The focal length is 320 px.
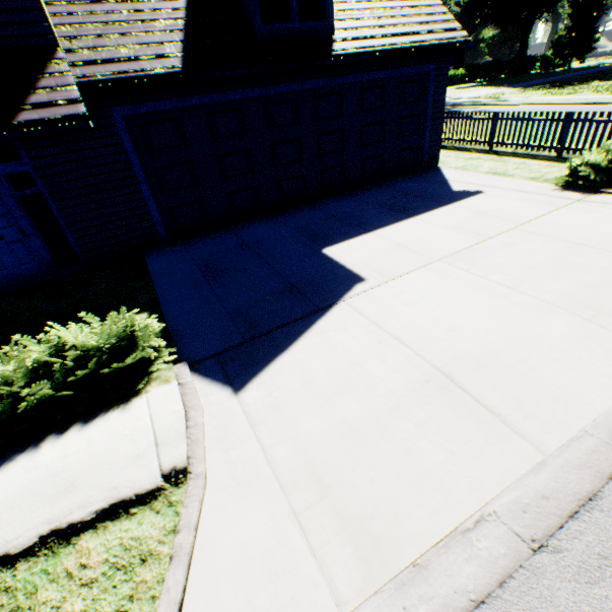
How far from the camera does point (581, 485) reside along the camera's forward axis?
265cm

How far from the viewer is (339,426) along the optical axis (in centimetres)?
332

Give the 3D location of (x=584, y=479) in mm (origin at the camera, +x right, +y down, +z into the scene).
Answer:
(2297, 1433, 2685)

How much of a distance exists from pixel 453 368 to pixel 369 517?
1898 mm

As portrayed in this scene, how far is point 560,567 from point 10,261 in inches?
383

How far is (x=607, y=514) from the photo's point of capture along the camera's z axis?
2.47 meters

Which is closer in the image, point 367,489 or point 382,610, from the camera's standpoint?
point 382,610

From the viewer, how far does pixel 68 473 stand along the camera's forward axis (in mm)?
3211

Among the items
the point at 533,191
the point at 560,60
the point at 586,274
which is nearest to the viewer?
the point at 586,274

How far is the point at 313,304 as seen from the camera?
527cm

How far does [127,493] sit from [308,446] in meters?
1.69

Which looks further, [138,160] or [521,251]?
[138,160]

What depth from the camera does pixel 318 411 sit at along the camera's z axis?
3499mm

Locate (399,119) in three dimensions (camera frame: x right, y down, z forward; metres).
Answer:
(2.88, -5.77, 9.96)

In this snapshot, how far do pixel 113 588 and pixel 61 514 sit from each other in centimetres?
92

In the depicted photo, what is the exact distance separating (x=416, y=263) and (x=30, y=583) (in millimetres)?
6137

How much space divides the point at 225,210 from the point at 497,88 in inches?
1617

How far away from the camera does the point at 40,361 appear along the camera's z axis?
378 centimetres

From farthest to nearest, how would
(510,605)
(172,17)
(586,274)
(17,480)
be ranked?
(172,17) > (586,274) > (17,480) > (510,605)

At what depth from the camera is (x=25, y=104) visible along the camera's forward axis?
5310mm

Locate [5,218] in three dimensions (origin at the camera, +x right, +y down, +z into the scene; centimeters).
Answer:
(-609, -177, 660)

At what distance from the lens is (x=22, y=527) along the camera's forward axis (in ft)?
9.31

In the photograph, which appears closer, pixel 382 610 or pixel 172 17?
pixel 382 610
